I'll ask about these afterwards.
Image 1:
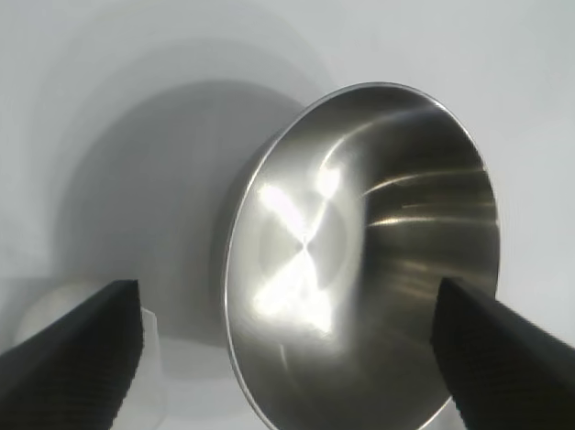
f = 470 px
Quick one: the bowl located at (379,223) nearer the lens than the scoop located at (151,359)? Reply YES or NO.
NO
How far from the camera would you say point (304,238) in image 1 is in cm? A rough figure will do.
roughly 36 centimeters
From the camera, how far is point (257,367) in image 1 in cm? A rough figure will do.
roughly 31 centimeters
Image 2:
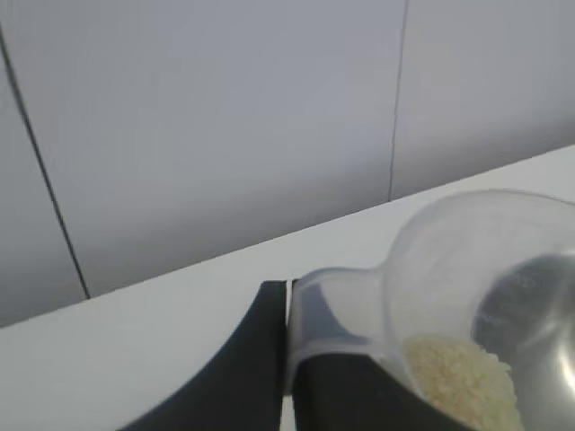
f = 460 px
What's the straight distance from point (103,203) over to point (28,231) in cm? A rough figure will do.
roughly 7 centimeters
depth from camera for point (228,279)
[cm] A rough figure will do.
roughly 44 centimeters
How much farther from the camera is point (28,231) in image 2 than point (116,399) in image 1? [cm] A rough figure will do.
34 centimeters
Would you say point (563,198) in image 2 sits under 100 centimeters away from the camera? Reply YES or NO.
YES
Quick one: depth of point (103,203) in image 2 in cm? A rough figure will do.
roughly 47 centimeters
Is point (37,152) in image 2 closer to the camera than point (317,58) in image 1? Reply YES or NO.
NO
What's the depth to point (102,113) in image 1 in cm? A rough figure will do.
roughly 29 centimeters
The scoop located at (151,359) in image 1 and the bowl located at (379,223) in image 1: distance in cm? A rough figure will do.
roughly 19 centimeters
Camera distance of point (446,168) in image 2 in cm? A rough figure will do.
roughly 65 centimeters
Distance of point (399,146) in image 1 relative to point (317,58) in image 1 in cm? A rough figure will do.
roughly 10 centimeters
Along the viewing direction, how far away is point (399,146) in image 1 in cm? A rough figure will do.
roughly 33 centimeters
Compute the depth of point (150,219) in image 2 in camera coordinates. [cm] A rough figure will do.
roughly 50 centimeters
